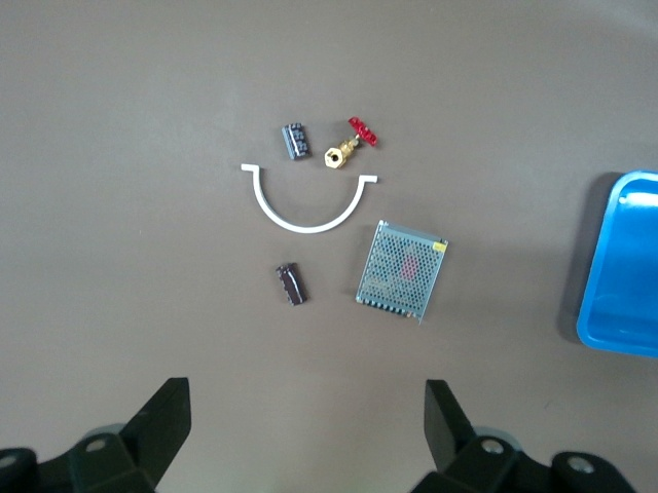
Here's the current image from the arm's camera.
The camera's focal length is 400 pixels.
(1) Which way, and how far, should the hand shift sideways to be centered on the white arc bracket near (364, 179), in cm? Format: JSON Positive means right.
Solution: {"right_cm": 5.6}
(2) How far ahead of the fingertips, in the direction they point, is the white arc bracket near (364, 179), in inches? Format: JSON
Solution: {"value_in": 16.6}
